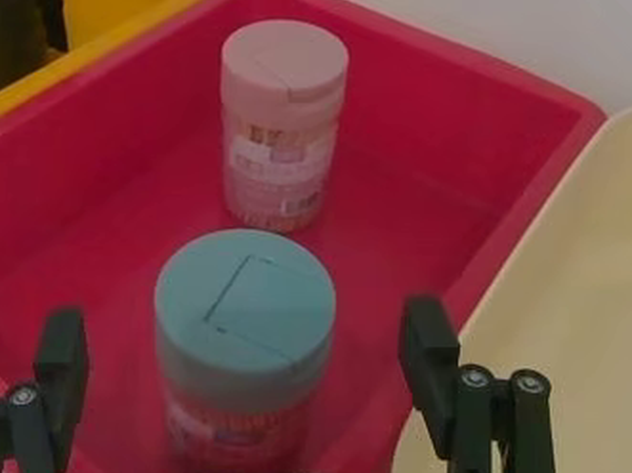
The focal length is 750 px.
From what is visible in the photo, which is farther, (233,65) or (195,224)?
(195,224)

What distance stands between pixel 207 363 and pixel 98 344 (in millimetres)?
111

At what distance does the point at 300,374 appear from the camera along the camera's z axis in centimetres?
19.9

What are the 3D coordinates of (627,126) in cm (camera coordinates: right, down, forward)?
(11.7, -4.3, 29.9)

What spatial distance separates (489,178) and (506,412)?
199 millimetres

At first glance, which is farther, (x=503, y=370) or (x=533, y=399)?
(x=503, y=370)

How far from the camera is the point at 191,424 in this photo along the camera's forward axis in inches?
8.40

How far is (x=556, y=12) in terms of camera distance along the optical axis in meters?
0.393

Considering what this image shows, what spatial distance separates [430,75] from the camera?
0.327 metres

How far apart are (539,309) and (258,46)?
0.504 feet

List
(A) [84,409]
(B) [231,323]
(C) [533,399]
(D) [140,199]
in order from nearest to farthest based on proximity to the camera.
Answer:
(C) [533,399] → (B) [231,323] → (A) [84,409] → (D) [140,199]

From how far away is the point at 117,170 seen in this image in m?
0.327

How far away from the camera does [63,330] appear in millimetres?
163

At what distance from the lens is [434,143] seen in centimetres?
34.7

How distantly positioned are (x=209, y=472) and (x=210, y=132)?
184 mm

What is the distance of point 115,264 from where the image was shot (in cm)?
31.0

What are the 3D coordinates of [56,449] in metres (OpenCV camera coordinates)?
(-0.049, 0.040, 0.139)

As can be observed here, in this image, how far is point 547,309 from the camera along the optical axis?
1.049 feet

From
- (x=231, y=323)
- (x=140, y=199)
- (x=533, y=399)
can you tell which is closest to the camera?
(x=533, y=399)

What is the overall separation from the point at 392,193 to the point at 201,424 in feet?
0.579

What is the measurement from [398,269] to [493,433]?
17.7cm

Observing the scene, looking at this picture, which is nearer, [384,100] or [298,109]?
[298,109]

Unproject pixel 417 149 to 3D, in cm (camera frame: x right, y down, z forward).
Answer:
(4.6, -4.1, 35.3)
